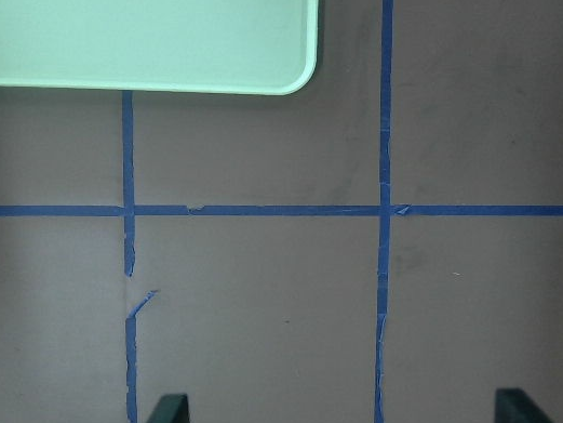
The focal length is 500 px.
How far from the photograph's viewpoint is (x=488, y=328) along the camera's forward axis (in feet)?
1.589

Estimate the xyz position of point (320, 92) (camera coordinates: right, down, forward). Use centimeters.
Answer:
(3.7, -11.2, 47.4)

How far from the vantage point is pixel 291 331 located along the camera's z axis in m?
0.486

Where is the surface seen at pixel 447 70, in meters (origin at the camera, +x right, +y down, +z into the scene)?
(0.157, -0.133, 0.472)

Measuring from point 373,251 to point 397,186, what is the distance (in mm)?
66

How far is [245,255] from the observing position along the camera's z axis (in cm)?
48.2

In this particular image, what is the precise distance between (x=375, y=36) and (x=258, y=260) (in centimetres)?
23.8

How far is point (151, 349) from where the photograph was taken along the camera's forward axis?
0.487 m

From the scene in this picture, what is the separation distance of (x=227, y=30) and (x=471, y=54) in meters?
0.230

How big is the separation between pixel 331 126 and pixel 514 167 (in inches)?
7.16

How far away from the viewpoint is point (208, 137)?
47.7 centimetres

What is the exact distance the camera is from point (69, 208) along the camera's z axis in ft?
1.577

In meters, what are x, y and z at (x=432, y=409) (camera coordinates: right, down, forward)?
(0.150, 0.197, 0.489)

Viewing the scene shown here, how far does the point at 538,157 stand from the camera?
47.5cm

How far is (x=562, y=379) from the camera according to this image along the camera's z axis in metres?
0.487

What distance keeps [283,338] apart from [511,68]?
1.108 ft

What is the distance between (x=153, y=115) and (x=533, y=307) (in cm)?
41.1

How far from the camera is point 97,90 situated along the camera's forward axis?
475 mm
